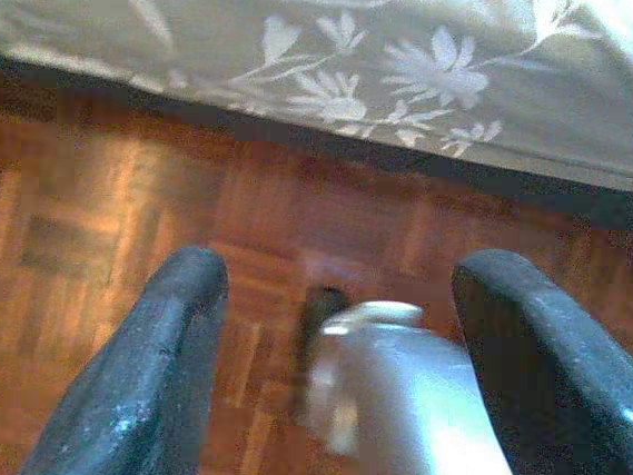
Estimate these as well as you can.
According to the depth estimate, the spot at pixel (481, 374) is 3.6 inches from the camera.
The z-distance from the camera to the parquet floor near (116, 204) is 24.8 inches.
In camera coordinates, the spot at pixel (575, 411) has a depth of 2.4 inches.
